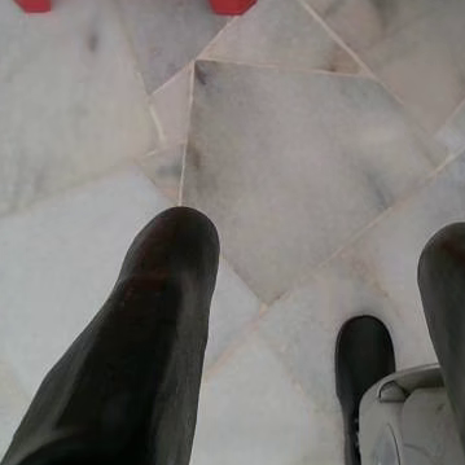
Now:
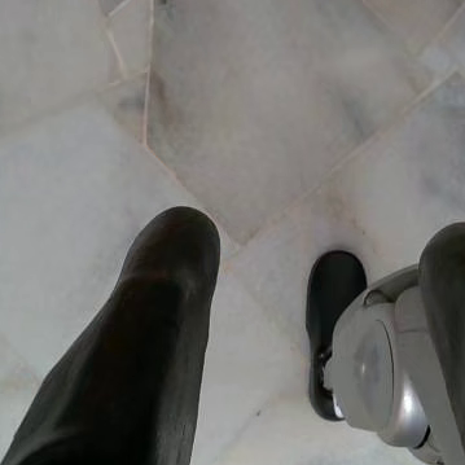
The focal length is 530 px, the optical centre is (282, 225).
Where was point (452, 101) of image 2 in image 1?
out of view
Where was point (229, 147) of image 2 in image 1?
[259, 212]
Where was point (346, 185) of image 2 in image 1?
[369, 250]
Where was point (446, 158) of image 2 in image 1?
hidden
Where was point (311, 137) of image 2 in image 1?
[335, 205]
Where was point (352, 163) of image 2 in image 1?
[375, 229]
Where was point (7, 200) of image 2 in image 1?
[44, 257]
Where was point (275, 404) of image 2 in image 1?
out of view
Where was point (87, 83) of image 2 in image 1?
[129, 152]
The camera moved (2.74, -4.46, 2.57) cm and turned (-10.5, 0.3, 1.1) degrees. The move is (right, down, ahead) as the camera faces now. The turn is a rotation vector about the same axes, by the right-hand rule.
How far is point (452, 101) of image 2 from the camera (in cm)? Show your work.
Same point in image 1: out of view, so can't triangulate
Estimated depth ≈ 62.3 cm
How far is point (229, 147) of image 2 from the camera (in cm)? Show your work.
Same point in image 1: (259, 212)
Lens distortion: small
Corrected for the turn = (259, 212) rotated by (10.5, -0.3, -1.1) degrees = (254, 114)
Disparity in y = 114 - 147 = -33 px
Pixels from centre = 114 - 225 = -111 px
Depth = (focal length × move down - pixels from centre × move ahead) / disparity = (530 × (-4.46) - (-111) × 2.57) / (-33) = (-2363.8 - (-285.27)) / (-33) = -2078.53 / (-33) = 63.0 cm
